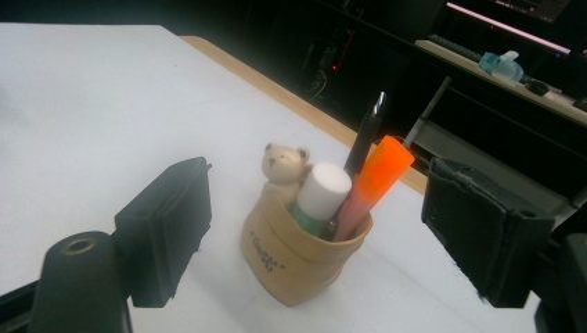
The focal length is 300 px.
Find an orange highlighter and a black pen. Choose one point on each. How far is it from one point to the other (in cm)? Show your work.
Orange highlighter: pixel (389, 160), depth ≈ 18.7 cm
Black pen: pixel (371, 118), depth ≈ 18.9 cm
Difference across the image ≈ 2.8 cm
Depth difference = 18.9 − 18.7 = 0.2 cm
Distance = √(difference across the image² + depth difference²) = √(2.8² + 0.2²) = 2.8 cm
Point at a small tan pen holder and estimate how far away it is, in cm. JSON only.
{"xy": [296, 261], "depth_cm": 19.1}
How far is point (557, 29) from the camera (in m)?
1.13
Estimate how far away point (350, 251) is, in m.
0.19
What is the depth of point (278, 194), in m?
0.20
